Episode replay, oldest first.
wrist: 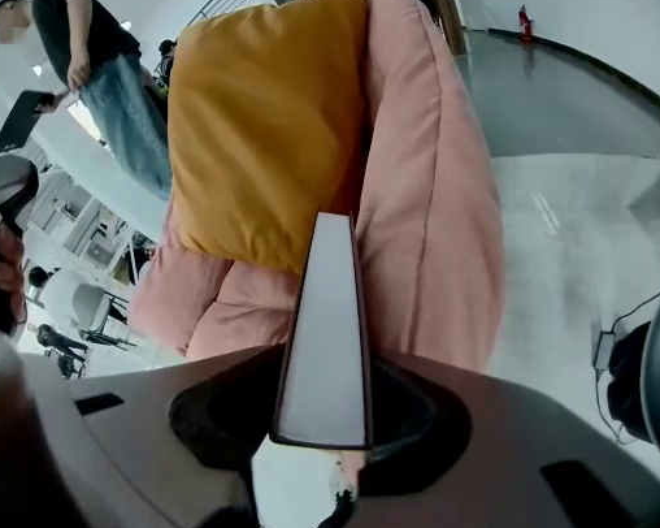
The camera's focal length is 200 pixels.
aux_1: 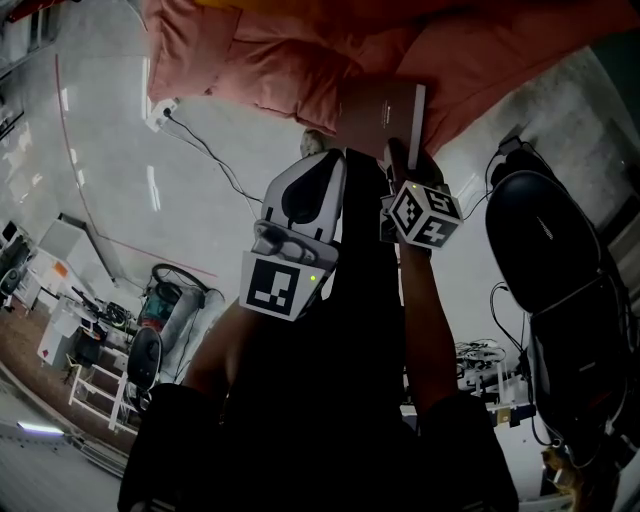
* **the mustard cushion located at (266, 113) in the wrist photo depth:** 21.3 centimeters
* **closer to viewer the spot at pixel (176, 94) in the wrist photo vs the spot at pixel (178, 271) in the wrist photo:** The spot at pixel (176, 94) in the wrist photo
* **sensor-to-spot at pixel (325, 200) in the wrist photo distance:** 29.2 centimeters
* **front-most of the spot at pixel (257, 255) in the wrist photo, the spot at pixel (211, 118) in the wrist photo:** The spot at pixel (211, 118) in the wrist photo
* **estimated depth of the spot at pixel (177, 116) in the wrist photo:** 22.0 centimeters
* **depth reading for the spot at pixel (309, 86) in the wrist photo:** 19.4 centimeters
